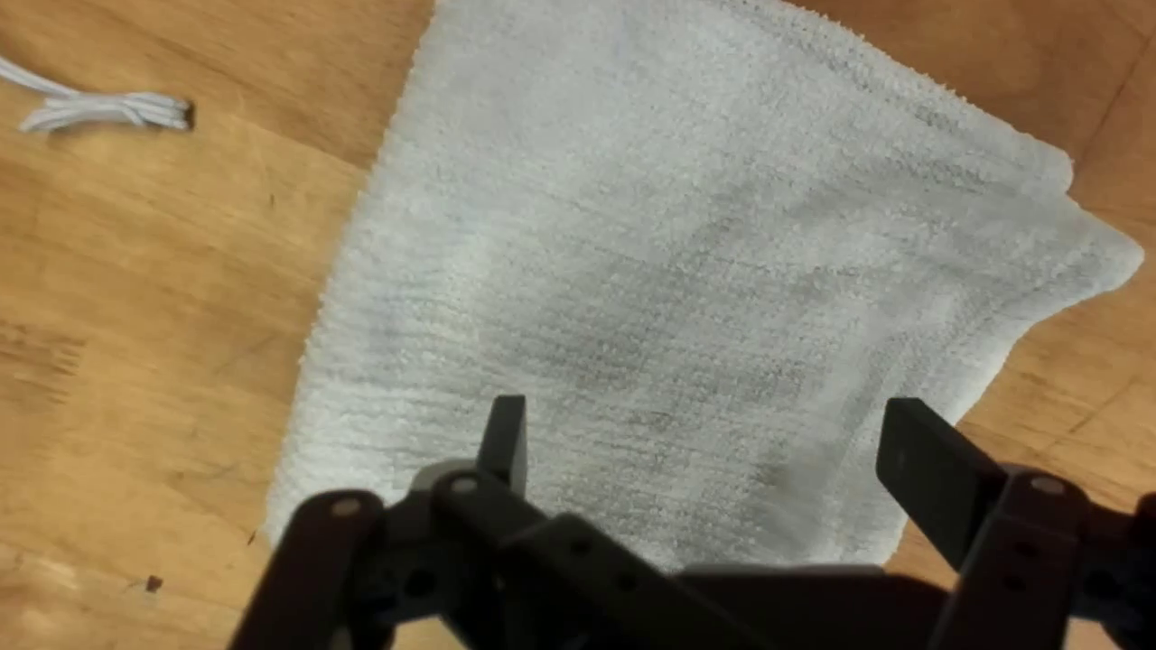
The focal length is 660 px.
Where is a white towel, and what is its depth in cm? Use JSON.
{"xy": [704, 236], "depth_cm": 19.7}
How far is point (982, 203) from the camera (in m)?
0.191
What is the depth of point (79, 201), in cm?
18.6
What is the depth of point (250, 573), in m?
0.223
